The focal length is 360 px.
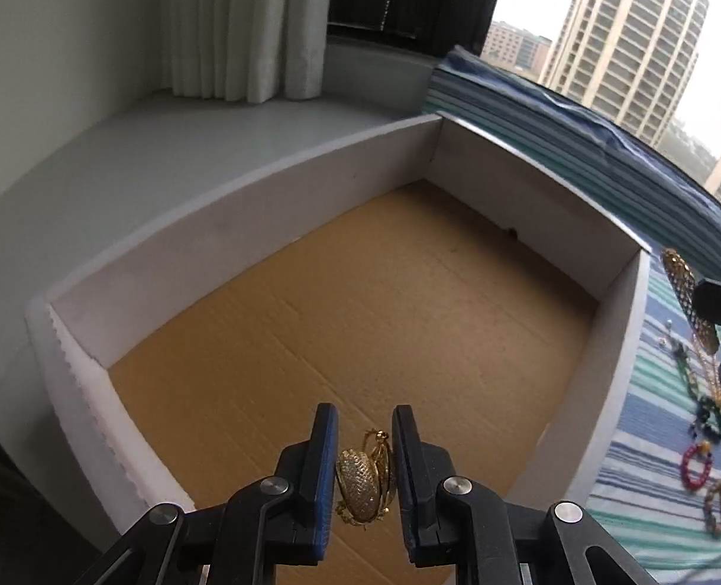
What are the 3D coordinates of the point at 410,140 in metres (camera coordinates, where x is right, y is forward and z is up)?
(0.058, 0.401, 0.180)

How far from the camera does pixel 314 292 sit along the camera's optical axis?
327 millimetres

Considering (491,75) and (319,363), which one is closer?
(319,363)

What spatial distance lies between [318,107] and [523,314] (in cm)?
53.2

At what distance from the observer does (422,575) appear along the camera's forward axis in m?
0.185

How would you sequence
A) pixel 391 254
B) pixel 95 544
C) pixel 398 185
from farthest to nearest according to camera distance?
pixel 398 185 > pixel 391 254 > pixel 95 544

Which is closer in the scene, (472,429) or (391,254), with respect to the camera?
(472,429)

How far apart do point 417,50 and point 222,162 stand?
482 mm

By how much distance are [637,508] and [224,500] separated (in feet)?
1.177

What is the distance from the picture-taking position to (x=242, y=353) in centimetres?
27.6

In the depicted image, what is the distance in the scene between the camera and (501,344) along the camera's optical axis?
32.0 centimetres

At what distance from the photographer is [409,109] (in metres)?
0.655

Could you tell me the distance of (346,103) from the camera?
0.662 metres

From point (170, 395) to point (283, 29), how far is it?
64.1 cm

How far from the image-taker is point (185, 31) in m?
0.522

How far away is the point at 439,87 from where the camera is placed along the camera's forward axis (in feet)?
1.934

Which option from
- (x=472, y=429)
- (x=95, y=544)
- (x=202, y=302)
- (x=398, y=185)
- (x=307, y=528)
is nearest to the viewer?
(x=307, y=528)

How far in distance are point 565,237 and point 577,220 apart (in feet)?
0.095

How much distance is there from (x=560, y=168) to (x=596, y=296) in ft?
1.040

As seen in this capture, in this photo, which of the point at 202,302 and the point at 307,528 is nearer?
the point at 307,528

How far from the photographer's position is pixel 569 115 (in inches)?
21.64

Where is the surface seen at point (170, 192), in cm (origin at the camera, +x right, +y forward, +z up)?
(-24.3, 41.4, 13.3)

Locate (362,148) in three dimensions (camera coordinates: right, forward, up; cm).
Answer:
(0.2, 34.7, 14.5)
